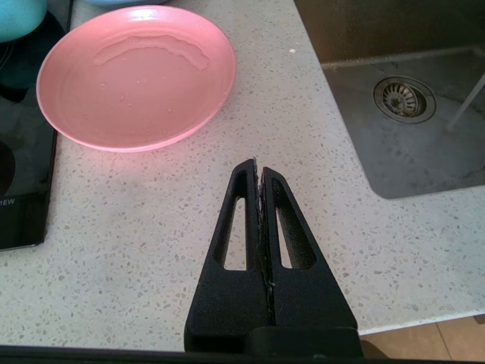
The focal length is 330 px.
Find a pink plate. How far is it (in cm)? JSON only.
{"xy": [138, 71], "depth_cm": 37.1}
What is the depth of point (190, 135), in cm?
31.8
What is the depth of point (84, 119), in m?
0.33
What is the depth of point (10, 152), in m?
0.32
